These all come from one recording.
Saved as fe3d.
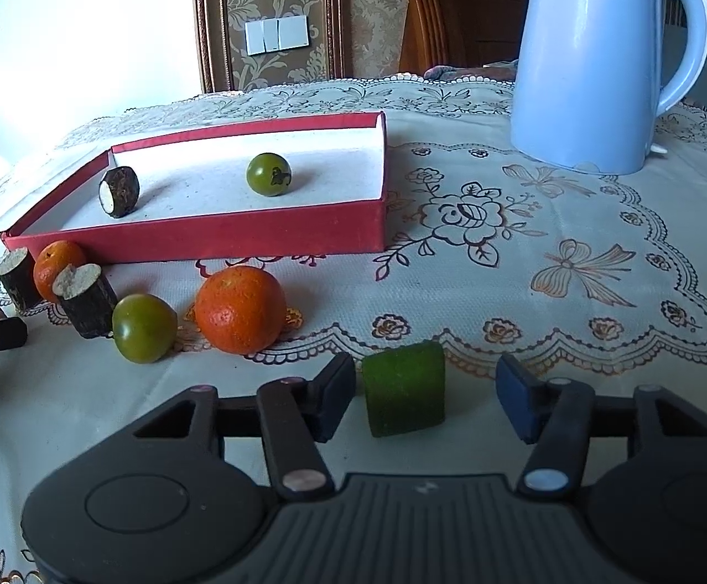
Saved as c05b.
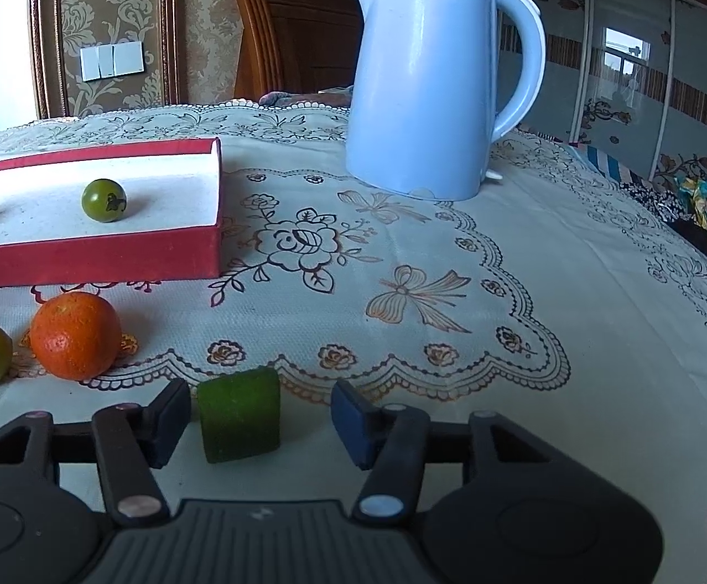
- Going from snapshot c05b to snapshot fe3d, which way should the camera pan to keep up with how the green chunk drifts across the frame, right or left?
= right
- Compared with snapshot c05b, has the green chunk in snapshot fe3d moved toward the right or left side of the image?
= right
